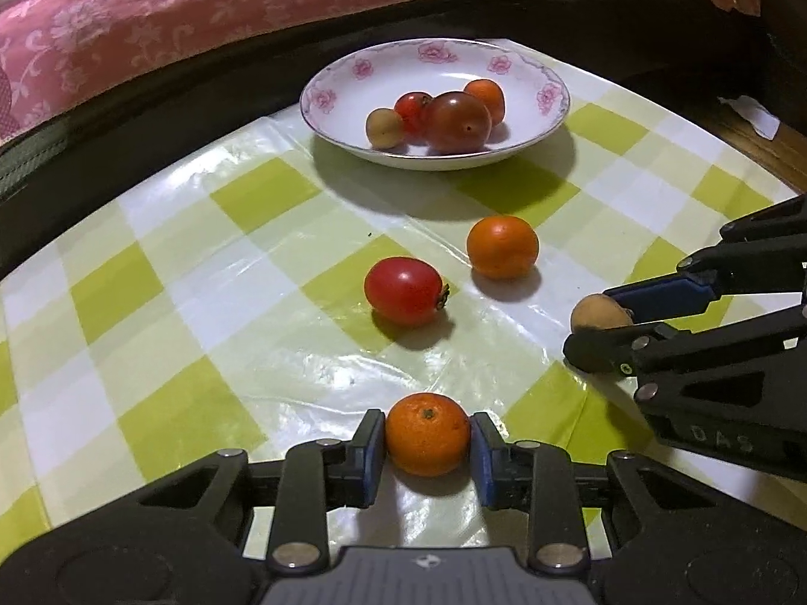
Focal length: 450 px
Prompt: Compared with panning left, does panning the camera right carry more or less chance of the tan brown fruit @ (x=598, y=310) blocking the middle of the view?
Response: More

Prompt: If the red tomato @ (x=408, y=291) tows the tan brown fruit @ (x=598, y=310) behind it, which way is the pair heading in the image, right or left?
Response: Left

